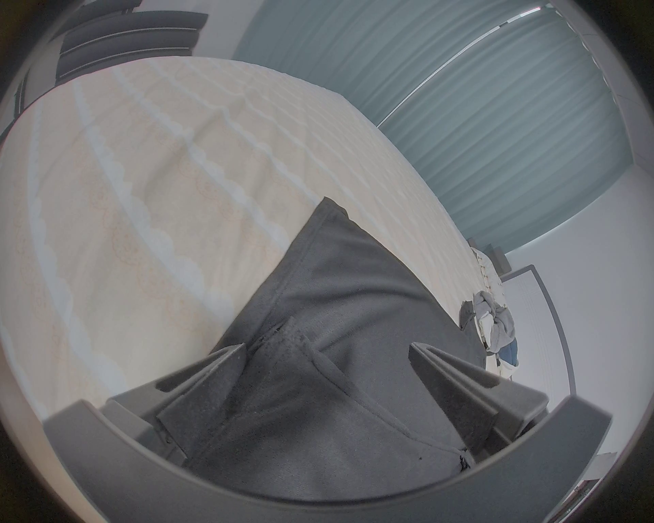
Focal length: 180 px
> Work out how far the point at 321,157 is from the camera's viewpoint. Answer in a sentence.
Its depth is about 26.5 centimeters.
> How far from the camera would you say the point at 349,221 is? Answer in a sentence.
That's 21.8 centimeters.
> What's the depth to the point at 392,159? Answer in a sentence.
It's about 64.2 centimeters away.
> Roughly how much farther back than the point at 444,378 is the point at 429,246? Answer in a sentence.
The point at 429,246 is 35.6 centimeters farther back.
